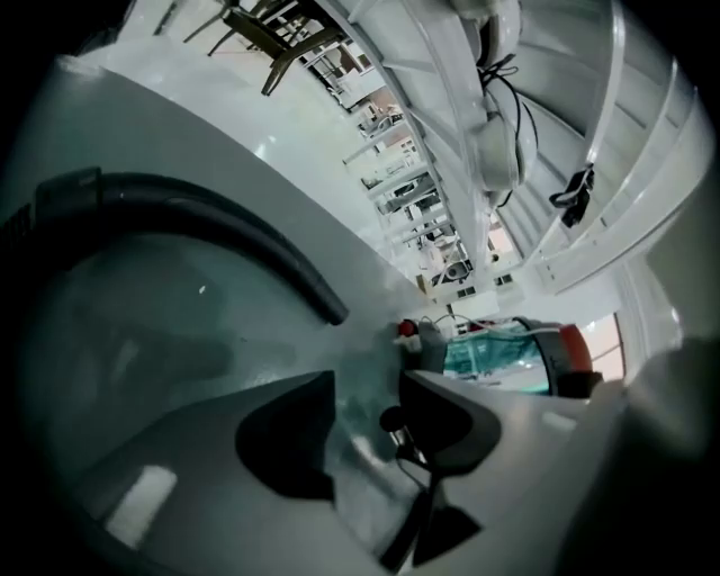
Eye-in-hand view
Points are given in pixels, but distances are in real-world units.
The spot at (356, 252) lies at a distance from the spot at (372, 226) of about sixty-three centimetres.
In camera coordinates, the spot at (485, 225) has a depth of forty-five centimetres.
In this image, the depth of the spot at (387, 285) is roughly forty-six centimetres.
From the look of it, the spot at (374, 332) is thirty-two centimetres from the camera.
